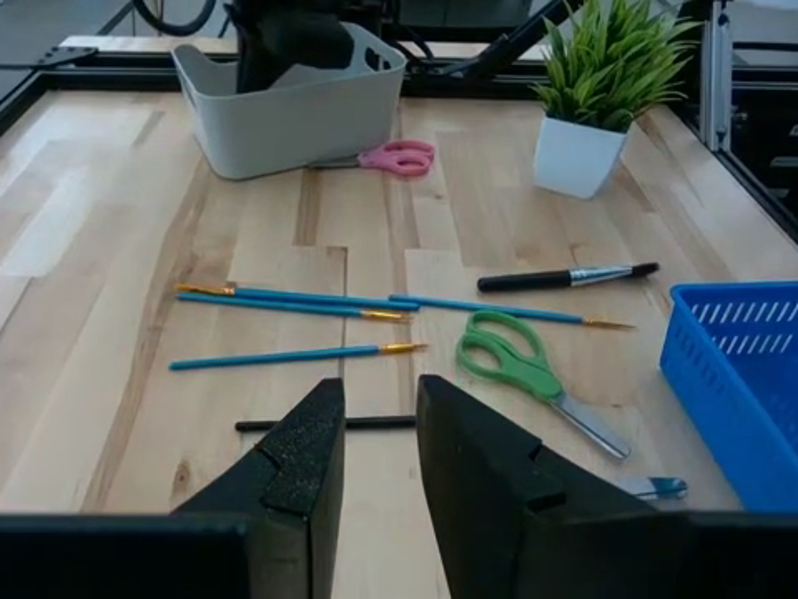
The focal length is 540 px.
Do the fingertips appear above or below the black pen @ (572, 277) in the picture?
below
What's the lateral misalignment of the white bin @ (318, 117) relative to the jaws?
0.024m to the left
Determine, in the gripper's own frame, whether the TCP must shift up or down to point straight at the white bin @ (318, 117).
up
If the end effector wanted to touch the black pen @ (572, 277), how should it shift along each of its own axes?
0.163m to the right, 0.058m down and 0.277m forward
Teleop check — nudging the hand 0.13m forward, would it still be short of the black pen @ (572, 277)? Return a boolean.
true
